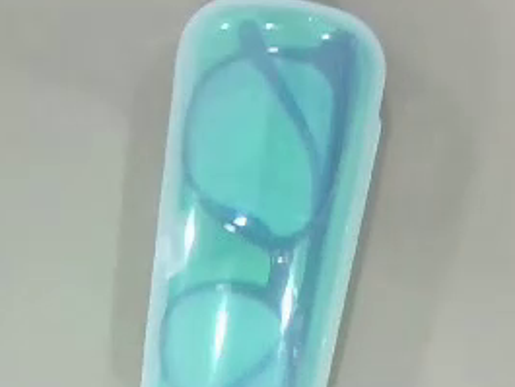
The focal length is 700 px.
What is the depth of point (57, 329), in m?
0.256
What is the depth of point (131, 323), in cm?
25.0
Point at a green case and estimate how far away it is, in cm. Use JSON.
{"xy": [263, 244], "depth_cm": 20.9}
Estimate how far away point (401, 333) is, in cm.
23.6
